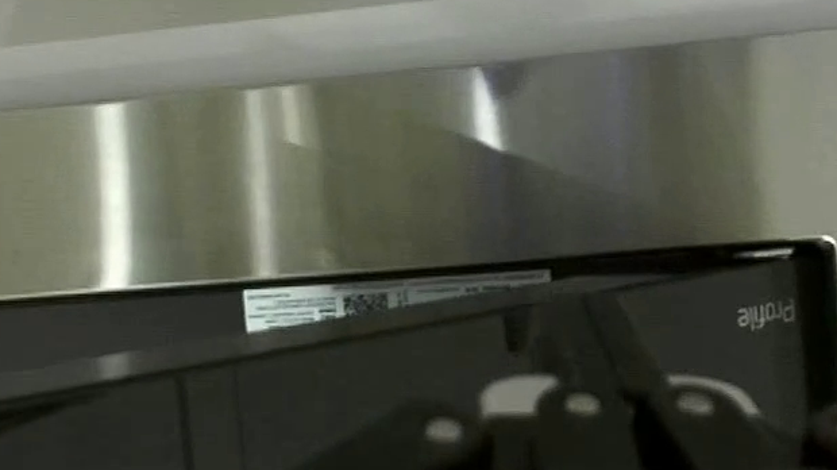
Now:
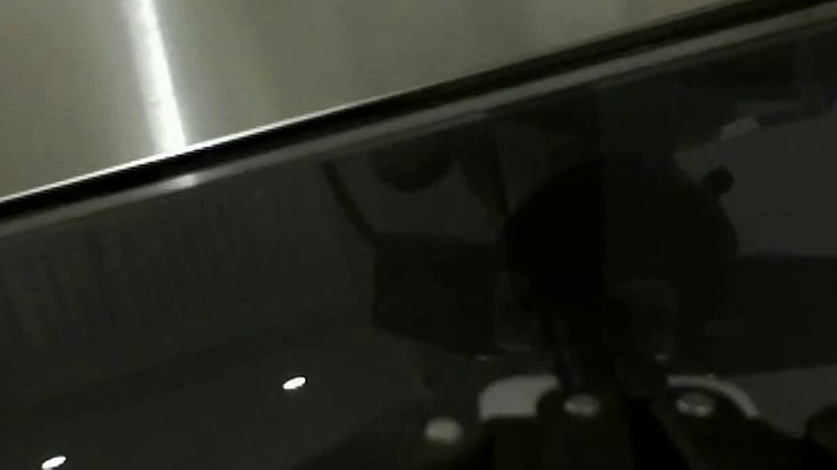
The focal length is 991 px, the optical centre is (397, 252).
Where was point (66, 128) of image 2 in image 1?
out of view
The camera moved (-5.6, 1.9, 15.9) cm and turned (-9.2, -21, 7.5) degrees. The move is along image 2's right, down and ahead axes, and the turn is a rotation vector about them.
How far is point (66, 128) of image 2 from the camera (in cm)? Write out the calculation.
Same point in image 1: out of view, so can't triangulate
Depth by eye: about 36.0 cm
